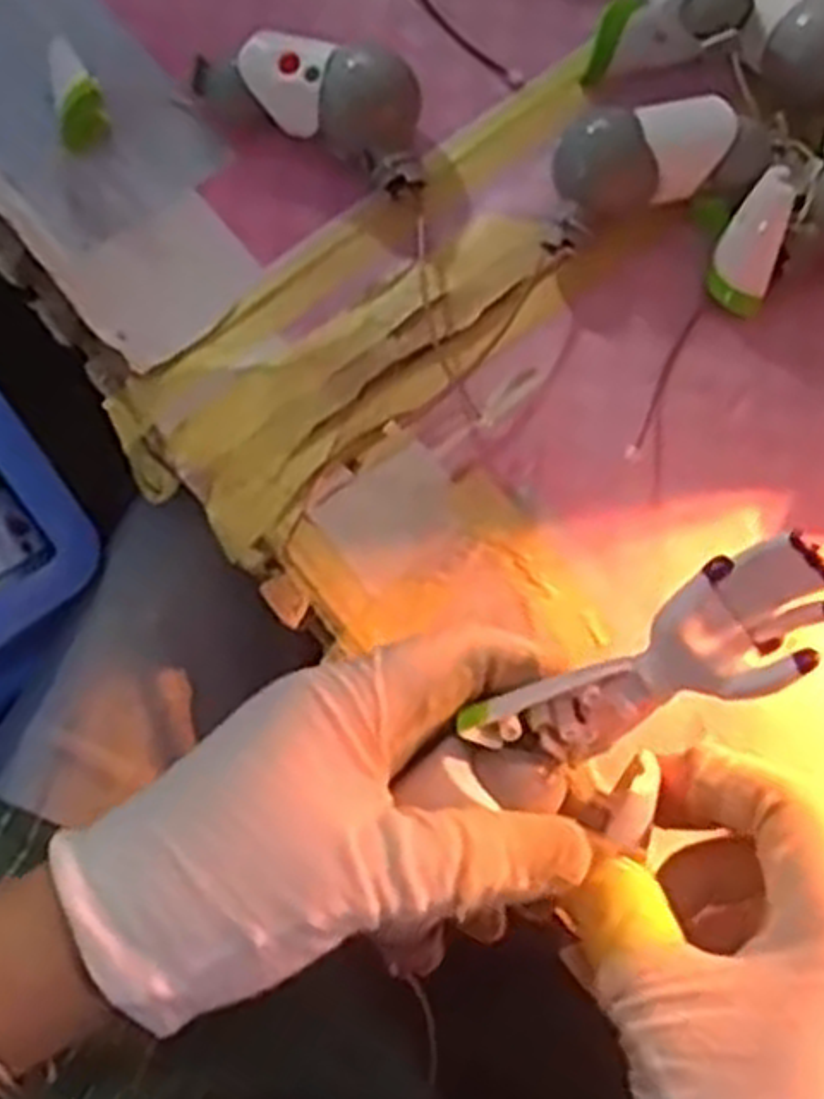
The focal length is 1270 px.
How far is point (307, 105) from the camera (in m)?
0.418
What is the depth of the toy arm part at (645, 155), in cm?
42.9
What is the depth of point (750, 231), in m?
0.416
